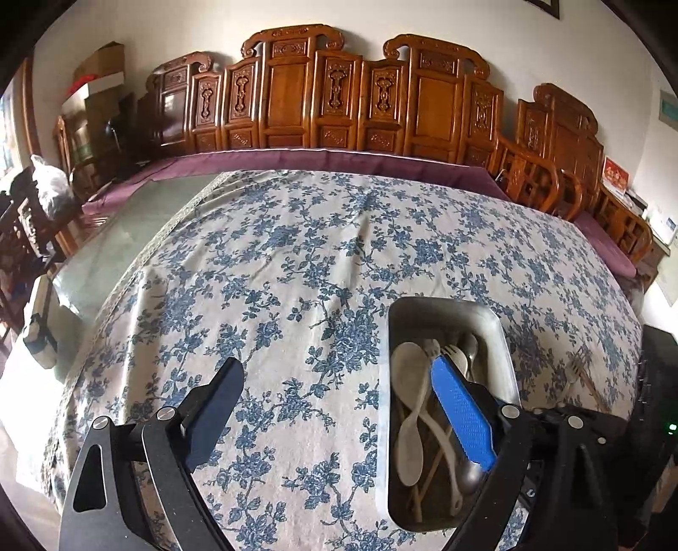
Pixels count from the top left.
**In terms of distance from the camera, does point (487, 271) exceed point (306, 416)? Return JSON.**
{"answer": true}

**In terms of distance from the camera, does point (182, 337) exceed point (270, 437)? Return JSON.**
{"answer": true}

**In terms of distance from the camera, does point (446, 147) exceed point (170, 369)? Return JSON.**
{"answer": true}

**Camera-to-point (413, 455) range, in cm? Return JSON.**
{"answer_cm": 17}

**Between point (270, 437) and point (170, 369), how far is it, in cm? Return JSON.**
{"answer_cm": 14}

